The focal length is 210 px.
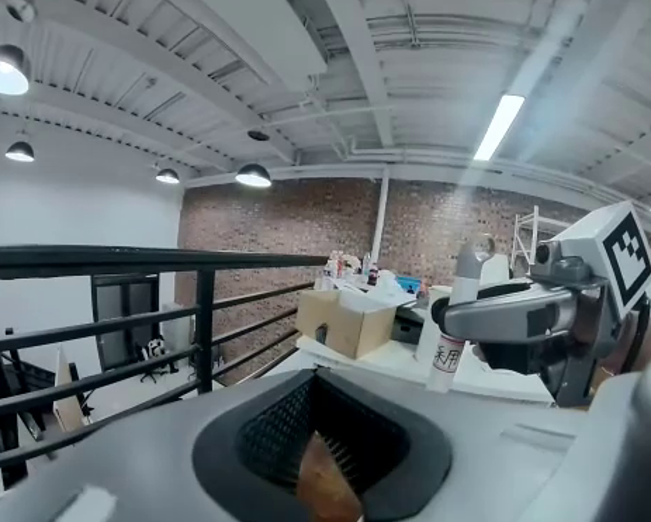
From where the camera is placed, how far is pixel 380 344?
648 mm

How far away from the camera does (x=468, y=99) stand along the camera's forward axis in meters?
1.870

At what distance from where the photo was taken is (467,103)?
1945 mm

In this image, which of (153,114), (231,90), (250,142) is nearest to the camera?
(231,90)

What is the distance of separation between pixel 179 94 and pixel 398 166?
11.579 ft

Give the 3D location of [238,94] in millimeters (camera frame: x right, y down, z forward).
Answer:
(-1138, -2279, 2330)

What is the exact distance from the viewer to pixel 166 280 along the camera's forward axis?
529.2 centimetres

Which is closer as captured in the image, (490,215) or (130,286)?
(490,215)

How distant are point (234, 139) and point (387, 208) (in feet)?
10.493

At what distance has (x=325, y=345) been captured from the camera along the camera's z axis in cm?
61.1

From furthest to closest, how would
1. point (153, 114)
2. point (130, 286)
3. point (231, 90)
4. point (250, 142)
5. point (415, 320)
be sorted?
1. point (130, 286)
2. point (250, 142)
3. point (153, 114)
4. point (231, 90)
5. point (415, 320)

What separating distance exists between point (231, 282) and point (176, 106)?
12.045ft

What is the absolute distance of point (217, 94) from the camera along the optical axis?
2068 millimetres

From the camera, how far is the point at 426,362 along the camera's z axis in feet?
1.788

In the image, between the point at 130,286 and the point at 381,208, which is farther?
the point at 130,286

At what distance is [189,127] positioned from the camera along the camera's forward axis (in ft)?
10.091

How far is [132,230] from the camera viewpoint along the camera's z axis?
4085mm

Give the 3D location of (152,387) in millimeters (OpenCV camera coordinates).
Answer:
(-4041, 2995, 3598)

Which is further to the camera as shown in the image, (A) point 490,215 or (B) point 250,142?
(B) point 250,142

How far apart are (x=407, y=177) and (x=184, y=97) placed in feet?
11.841

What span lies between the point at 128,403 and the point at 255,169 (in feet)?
17.311

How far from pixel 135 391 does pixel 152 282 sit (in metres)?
3.005

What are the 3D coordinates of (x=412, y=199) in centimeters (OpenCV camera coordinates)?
(141.3, -100.2, 327.7)
